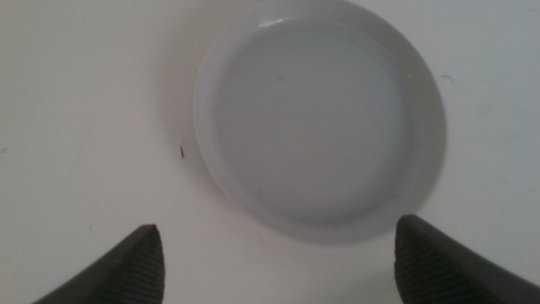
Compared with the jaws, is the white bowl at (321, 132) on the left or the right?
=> right
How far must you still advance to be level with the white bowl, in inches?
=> 6.6 inches
